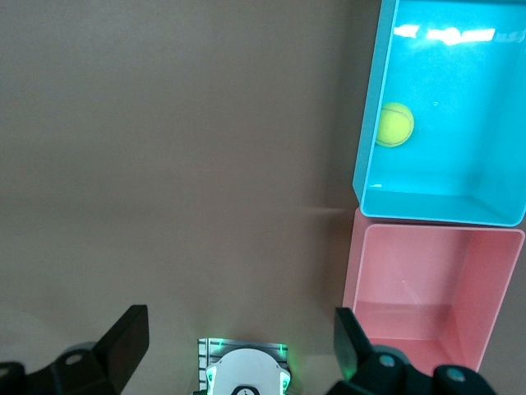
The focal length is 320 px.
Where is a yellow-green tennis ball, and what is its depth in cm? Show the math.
Position in the image: (397, 121)
Edge pixels: (392, 147), (399, 104)
Apparent size = sqrt((399 - 392)**2 + (147 - 104)**2) = 44 px
True size ~ 6.6 cm
Depth = focal length * true size / apparent size = 320 * 6.6 / 44 = 48.0 cm
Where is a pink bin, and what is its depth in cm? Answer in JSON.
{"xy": [426, 285], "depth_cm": 61.3}
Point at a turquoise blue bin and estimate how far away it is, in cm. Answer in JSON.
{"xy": [449, 58], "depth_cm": 48.0}
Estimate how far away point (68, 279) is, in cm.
63.3
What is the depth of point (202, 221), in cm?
58.2
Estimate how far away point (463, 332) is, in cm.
59.2
